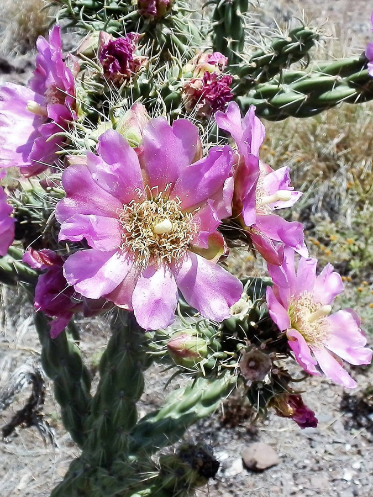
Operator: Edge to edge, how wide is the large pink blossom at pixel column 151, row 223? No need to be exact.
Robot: Around 0.07 m.
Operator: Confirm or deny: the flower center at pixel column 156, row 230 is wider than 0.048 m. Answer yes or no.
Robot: No.
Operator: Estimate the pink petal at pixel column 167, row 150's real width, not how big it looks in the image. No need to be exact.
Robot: Around 0.02 m.
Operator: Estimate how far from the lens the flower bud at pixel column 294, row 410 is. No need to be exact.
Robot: Around 0.32 m.
